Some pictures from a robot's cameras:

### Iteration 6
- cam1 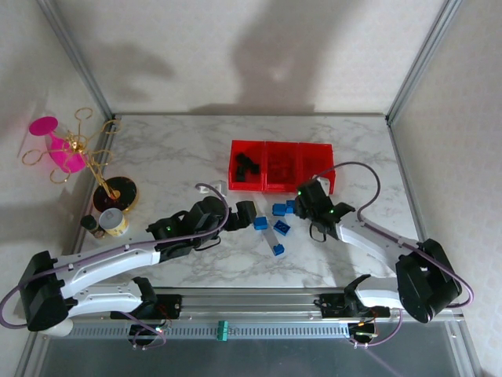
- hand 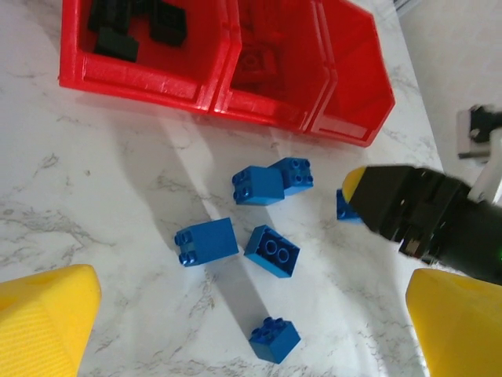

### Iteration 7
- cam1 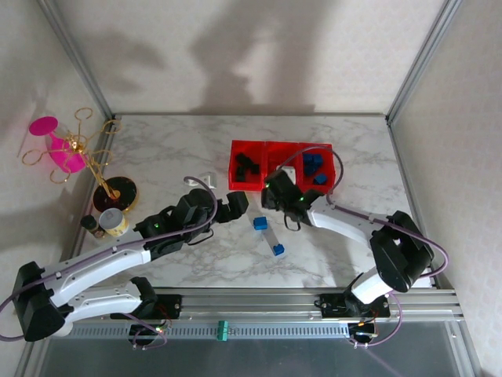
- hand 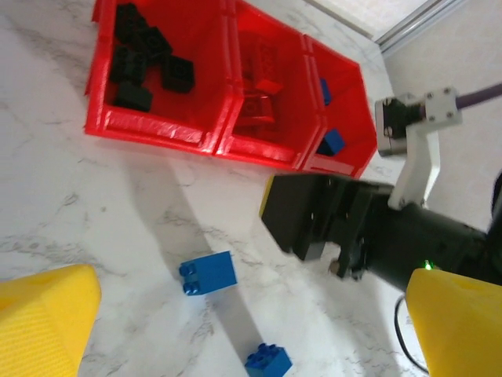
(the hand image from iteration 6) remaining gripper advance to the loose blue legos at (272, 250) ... 15.9 cm
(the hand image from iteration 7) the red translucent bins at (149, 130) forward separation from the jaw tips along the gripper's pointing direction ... 20.0 cm
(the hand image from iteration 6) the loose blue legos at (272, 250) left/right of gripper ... right
